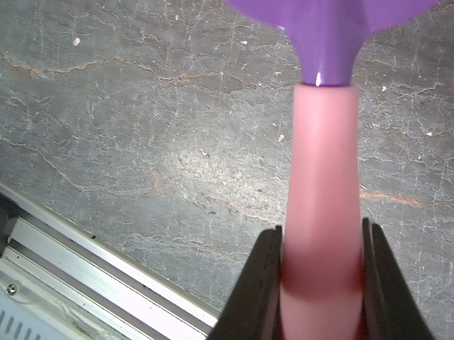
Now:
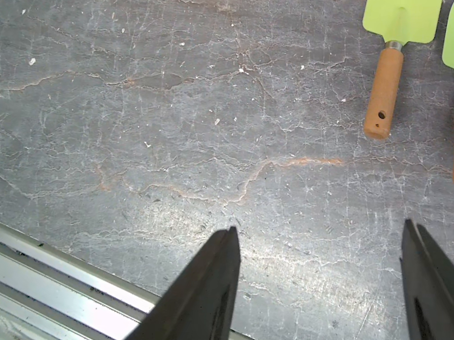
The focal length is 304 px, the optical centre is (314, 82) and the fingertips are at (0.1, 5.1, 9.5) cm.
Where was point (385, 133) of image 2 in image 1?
out of view
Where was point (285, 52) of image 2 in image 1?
[365, 68]
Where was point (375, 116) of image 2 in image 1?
out of view
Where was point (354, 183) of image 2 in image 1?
[431, 228]
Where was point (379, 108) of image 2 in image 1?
out of view
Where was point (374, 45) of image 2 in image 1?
out of view
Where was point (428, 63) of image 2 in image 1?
out of view
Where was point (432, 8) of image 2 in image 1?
out of view
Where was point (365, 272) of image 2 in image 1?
[432, 320]
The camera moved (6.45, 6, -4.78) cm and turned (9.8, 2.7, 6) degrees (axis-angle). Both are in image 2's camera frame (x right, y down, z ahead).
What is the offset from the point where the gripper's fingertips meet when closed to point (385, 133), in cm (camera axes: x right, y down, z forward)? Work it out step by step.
In image 1: out of view, so can't triangulate
Depth ~ 26.3 cm
Right of the camera ~ 6.2 cm
Down from the camera ~ 4.1 cm
Offset = (right, down, depth) - fingertips = (6.2, 4.1, 26.3) - (0.1, 5.1, 9.5) = (6.1, -1.0, 16.8) cm
Between the fingers? no
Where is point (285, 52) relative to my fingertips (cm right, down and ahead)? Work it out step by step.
In image 1: (365, 68)
Lens distortion: small
Corrected for the turn = (365, 68) rotated by (-9.8, -2.7, -6) degrees = (352, 116)
Disparity in x = 352 - 285 = 67 px
Pixels from centre = 352 - 314 = 38 px
Depth = (focal length * move right - pixels from centre * move ahead) / disparity = (304 * 6.45 - 38 * (-4.78)) / 67 = (1960.8 - (-181.64)) / 67 = 2142.44 / 67 = 32.0 cm
Right of the camera ~ -3.1 cm
Down from the camera ~ -2.9 cm
Offset = (right, down, depth) - fingertips = (-3.1, -2.9, 32.0) - (0.1, 5.1, 9.5) = (-3.2, -8.0, 22.5) cm
Between the fingers? no
